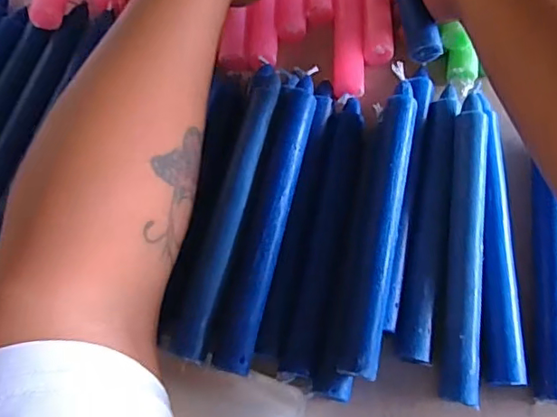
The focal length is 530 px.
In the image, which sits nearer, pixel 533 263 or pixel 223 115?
pixel 533 263

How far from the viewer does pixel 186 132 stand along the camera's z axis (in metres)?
0.271

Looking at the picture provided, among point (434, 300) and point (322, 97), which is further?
point (322, 97)

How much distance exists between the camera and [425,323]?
0.323 m

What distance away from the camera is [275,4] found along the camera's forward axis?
42.7cm

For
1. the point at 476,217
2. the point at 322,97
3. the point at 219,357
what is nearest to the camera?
the point at 219,357

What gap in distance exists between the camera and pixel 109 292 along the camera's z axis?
21.6 centimetres

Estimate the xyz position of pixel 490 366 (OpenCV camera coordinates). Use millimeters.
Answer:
(130, 97, 315)

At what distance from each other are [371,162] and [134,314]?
208 mm

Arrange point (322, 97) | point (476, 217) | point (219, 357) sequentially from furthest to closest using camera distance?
1. point (322, 97)
2. point (476, 217)
3. point (219, 357)

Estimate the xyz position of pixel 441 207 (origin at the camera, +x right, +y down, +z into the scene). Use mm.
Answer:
(110, -1, 350)

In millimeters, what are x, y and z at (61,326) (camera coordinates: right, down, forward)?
(-80, 44, 200)

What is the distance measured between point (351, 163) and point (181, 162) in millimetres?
148

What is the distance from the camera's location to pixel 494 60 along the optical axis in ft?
0.926

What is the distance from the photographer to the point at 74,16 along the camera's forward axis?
17.09 inches

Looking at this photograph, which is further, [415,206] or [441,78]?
[441,78]

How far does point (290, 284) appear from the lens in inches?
13.42

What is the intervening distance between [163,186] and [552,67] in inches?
7.67

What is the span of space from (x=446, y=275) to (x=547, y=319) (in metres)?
0.068

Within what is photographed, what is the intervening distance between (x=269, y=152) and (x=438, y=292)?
0.144 meters

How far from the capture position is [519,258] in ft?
1.121

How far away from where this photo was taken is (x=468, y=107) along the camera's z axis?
36.8 cm

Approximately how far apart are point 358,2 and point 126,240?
29.7 centimetres
